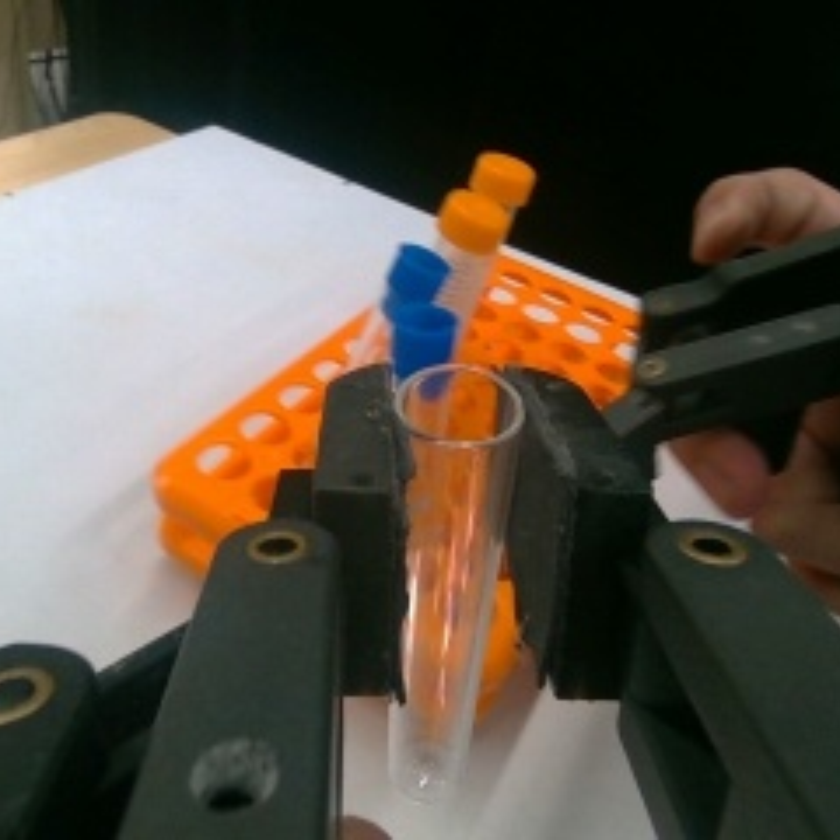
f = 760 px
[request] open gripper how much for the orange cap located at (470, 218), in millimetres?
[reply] 20 millimeters
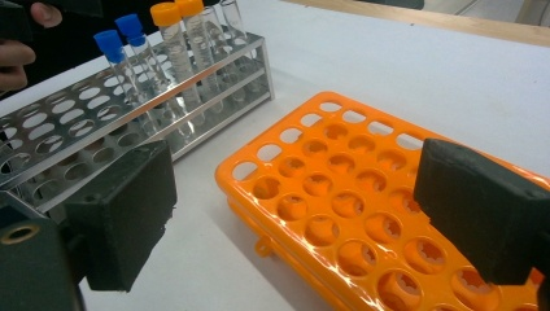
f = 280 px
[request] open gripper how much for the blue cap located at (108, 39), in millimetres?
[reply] 16 millimeters
